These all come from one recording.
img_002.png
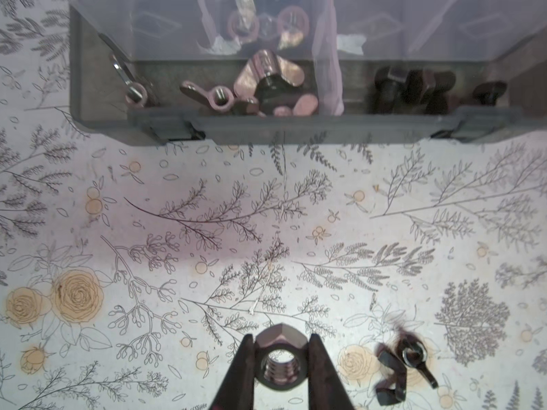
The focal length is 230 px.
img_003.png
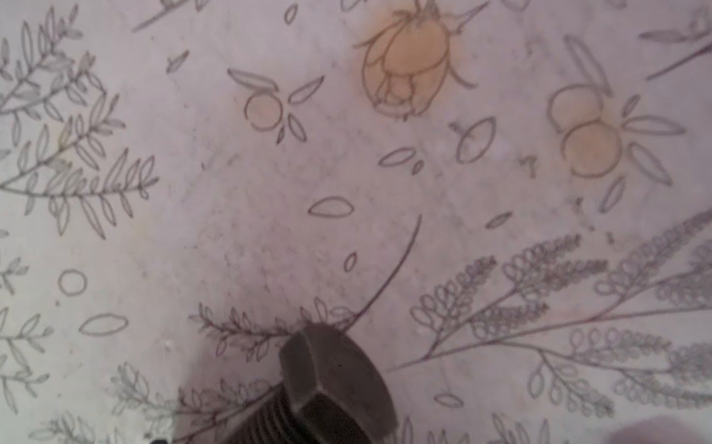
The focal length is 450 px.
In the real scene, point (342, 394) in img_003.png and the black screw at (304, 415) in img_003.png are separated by 0.3 inches, point to point.
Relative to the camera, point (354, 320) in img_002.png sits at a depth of 6.9 inches.
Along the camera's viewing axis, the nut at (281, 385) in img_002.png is 3.6 inches out.
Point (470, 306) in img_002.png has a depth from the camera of 6.9 inches.
